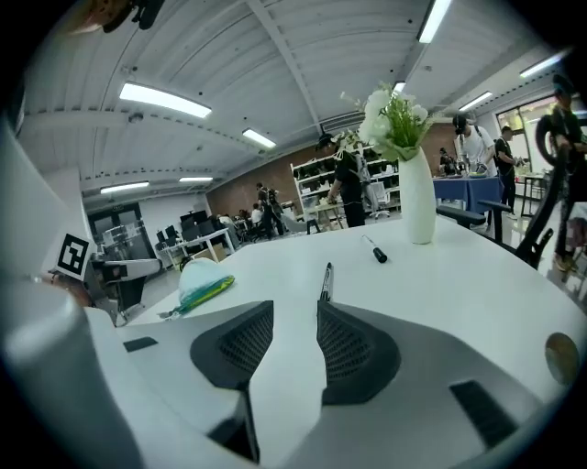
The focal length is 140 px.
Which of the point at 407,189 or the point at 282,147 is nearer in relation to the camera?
the point at 407,189

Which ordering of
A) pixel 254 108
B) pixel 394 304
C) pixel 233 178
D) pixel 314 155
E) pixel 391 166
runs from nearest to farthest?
pixel 394 304 → pixel 254 108 → pixel 391 166 → pixel 314 155 → pixel 233 178

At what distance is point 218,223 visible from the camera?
297.3 centimetres

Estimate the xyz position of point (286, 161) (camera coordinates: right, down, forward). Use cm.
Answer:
(-26.0, -248.0, 440.2)

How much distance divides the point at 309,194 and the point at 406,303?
13.699 ft

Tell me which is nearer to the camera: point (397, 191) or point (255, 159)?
point (397, 191)

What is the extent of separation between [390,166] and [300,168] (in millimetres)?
2509

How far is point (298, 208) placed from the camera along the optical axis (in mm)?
4655

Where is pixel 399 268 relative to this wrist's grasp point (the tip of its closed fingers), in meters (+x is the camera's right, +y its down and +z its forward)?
(0.188, 0.006, 0.095)

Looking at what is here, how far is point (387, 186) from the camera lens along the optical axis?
3.232m

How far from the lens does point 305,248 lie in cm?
43.1

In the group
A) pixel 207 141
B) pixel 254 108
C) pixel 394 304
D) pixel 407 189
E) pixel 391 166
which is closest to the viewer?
pixel 394 304

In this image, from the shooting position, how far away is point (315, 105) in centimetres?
236.0

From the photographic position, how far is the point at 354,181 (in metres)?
1.687

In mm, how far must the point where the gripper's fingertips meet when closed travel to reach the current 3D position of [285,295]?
140

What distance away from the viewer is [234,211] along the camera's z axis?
5.491m

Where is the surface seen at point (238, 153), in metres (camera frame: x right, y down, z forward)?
(-1.725, -2.532, 3.807)

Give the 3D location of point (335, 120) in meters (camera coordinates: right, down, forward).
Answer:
(1.069, -2.984, 2.948)

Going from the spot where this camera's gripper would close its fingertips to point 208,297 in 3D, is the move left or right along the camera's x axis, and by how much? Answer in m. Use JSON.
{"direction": "left", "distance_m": 0.186}

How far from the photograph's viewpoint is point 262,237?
4419 millimetres

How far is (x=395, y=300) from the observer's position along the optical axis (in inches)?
5.84

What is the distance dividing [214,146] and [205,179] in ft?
5.379

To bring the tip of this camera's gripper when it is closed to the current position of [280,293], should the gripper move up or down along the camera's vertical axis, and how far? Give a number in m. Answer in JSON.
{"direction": "down", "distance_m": 0.056}

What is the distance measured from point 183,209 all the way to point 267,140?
435.1 cm

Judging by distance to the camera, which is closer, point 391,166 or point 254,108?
point 254,108

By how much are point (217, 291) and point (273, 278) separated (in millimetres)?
135

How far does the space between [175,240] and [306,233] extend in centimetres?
331.4
